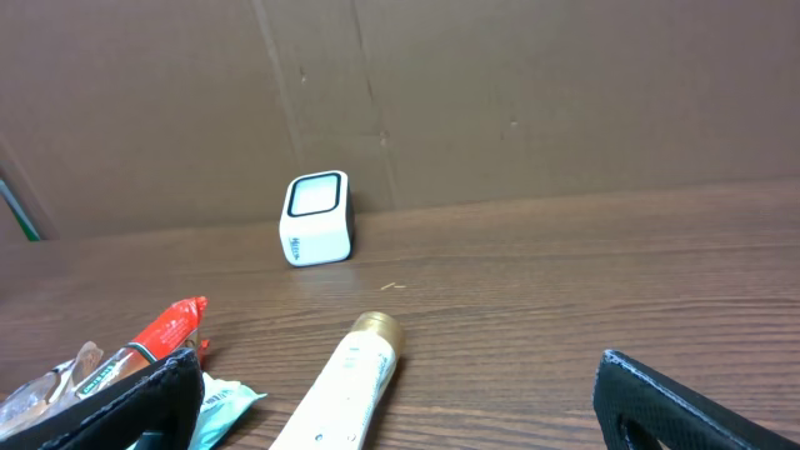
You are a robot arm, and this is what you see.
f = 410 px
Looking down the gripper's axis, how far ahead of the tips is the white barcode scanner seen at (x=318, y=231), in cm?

39.4cm

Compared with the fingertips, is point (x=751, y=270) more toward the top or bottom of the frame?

top

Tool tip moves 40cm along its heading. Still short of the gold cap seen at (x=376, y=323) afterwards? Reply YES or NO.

NO

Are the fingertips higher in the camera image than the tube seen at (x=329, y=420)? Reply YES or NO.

YES

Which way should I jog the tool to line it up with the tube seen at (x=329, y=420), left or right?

left

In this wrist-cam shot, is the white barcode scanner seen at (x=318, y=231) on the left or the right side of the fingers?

left

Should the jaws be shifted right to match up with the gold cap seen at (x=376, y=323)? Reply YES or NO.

NO

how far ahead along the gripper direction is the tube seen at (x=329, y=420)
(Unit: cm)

11.8cm

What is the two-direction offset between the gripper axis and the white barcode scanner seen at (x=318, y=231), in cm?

10.3cm to the left, 15.4cm down

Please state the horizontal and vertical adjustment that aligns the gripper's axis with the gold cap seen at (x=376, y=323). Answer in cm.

1.8cm to the left, 14.6cm down

